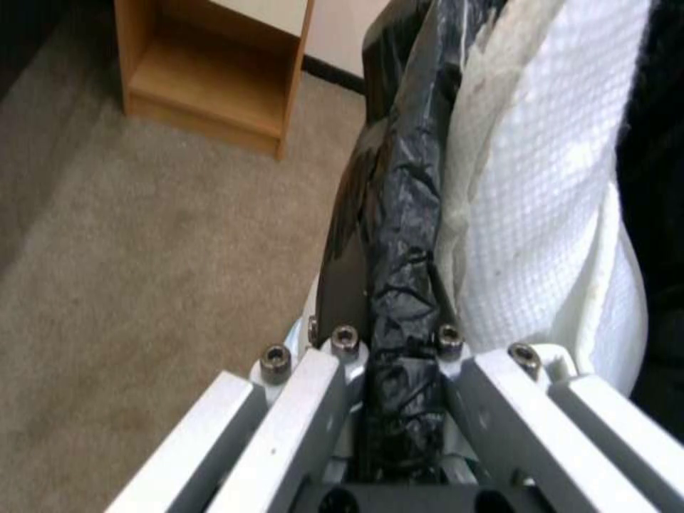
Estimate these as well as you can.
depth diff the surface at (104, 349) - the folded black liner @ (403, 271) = 50.6 cm
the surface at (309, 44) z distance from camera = 115.6 cm
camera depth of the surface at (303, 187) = 96.5 cm
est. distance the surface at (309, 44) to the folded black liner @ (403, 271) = 119.2 cm
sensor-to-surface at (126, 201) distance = 75.0 cm
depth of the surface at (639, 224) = 20.1 cm
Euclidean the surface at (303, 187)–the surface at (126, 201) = 42.5 cm
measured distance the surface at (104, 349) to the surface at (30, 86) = 54.5 cm
